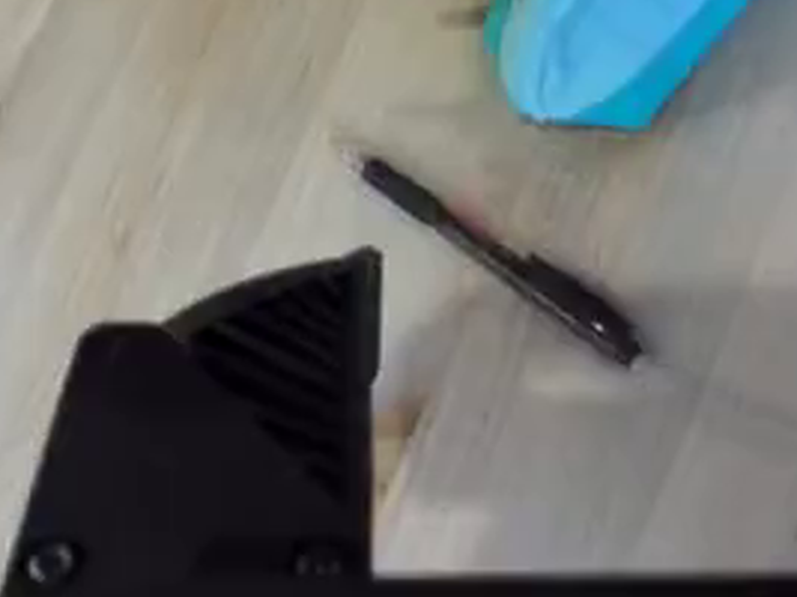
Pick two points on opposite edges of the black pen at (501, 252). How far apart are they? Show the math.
Physical size ≈ 13.1 cm
Opposite edges: (365, 152), (642, 355)
Size in the image = √((642 - 365)² + (355 - 152)²) = 343 px
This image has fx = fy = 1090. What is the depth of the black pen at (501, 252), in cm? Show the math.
Distance = focal length · physical size / size in the image = 1090 · 13.1 / 343 = 41.6 cm
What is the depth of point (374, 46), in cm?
44.9
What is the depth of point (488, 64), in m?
0.437
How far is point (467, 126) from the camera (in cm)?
43.3
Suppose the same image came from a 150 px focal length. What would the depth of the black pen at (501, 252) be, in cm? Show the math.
Distance = focal length · physical size / size in the image = 150 · 13.1 / 343 = 5.7 cm
